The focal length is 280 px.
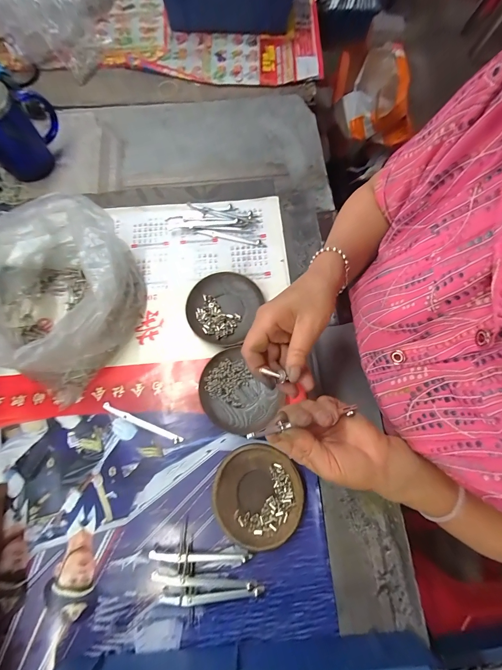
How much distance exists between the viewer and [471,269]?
0.685 feet

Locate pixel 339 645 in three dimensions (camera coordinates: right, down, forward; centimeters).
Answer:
(9.5, 33.2, 29.9)

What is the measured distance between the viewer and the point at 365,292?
321 mm

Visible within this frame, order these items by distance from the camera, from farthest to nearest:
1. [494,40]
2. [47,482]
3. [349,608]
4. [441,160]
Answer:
[494,40] > [47,482] > [349,608] > [441,160]

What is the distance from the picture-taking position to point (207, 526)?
354 mm

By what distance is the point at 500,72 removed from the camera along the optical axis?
0.190 metres

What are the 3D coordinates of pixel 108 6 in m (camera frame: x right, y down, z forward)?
(-0.310, -0.719, 0.622)

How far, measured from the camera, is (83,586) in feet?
1.098

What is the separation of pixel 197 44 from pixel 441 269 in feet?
2.367

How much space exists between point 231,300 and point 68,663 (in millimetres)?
461

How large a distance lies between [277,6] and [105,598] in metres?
1.034

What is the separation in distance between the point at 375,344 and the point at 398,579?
0.284 meters

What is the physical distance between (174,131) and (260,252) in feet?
1.039

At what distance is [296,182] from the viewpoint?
498mm

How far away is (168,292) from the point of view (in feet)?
1.471

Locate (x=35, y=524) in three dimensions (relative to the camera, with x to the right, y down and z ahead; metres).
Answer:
(-0.264, 0.234, 0.350)

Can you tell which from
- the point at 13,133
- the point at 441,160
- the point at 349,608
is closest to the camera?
the point at 441,160

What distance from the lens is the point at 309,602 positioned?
32.7 centimetres

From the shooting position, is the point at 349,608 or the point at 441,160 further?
the point at 349,608

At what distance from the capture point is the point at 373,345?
311 mm

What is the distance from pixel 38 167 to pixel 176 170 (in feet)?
0.749

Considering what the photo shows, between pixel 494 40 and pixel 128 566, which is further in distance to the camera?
pixel 494 40

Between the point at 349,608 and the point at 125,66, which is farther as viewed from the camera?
the point at 125,66
